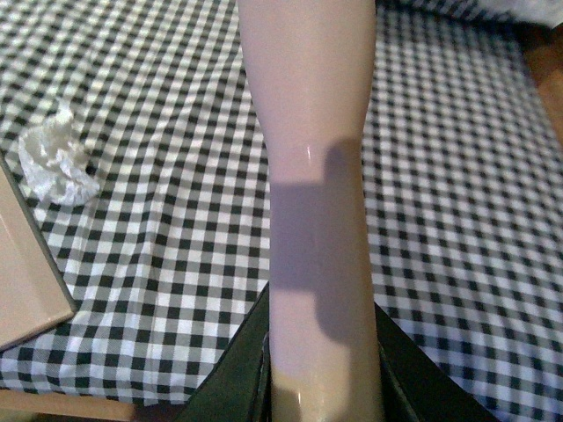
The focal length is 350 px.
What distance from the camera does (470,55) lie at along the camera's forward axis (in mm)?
509

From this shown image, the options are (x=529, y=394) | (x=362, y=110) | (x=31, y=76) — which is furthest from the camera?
(x=31, y=76)

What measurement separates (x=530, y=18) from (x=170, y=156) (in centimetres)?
51.1

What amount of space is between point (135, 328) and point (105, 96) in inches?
9.90

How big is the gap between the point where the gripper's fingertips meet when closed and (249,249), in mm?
223

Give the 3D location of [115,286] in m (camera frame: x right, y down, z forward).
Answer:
(-0.138, 0.059, 0.289)

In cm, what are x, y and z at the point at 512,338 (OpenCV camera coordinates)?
(21.0, 11.2, 31.6)

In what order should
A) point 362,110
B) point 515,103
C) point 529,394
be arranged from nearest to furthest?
point 362,110
point 529,394
point 515,103

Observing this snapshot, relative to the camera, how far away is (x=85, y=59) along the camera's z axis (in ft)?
1.293

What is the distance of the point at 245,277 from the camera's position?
30.8 centimetres

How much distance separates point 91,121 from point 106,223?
11.8 cm

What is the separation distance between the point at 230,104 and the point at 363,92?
32.8 cm

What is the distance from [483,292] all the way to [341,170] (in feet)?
1.056

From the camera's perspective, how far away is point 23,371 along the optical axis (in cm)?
25.9

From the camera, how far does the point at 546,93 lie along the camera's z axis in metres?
0.491

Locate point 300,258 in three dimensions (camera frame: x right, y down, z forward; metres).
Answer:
(0.004, 0.009, 0.075)

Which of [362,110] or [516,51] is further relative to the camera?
[516,51]

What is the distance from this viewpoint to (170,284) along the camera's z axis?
0.296 metres

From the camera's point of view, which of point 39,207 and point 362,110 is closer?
point 362,110

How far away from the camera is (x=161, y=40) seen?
0.428m

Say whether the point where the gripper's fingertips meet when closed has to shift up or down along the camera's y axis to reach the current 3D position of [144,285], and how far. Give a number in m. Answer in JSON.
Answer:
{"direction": "down", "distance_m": 0.035}

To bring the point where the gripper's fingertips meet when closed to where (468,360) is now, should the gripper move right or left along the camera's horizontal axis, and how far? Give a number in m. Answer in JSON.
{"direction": "right", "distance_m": 0.155}

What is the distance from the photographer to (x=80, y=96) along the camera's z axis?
1.210ft

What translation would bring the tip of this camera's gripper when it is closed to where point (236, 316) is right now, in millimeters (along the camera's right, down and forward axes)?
(-46, 62, 191)

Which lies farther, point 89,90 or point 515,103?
point 515,103

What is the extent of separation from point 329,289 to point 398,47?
1.692 feet

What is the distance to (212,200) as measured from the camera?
1.103 ft
